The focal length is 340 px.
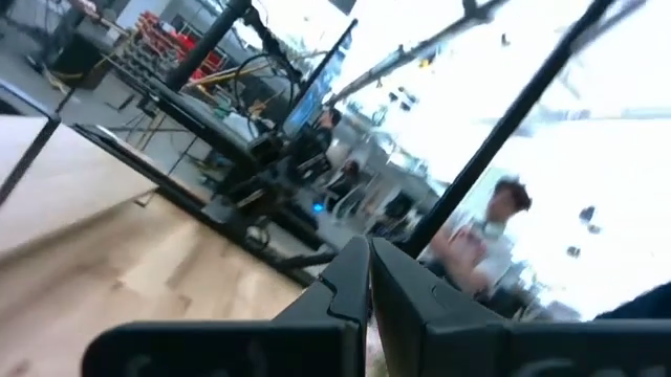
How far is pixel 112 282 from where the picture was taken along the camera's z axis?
0.386 meters

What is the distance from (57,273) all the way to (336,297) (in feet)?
1.322

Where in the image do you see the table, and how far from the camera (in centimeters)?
(136,257), 46.7 centimeters

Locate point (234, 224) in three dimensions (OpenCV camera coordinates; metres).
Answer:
(-0.237, 0.075, 0.771)

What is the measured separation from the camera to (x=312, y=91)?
3.542 ft

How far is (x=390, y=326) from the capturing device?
0.079 m

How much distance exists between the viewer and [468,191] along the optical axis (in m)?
0.775

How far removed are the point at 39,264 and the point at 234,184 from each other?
485 mm

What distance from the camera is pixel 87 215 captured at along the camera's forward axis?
0.400 m

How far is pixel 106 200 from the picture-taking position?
455mm

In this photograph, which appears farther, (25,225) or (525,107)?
(525,107)

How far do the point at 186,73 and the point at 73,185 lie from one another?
2.583 feet

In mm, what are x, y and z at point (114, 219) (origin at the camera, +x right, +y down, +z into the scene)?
(-343, 43, 516)

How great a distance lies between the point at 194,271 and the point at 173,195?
0.879 feet

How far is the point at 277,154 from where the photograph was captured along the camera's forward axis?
729 mm

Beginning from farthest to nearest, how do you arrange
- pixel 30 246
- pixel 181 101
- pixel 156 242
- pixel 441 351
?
pixel 181 101, pixel 156 242, pixel 30 246, pixel 441 351

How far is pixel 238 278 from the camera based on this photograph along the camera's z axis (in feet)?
2.040

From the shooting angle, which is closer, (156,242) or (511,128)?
(156,242)
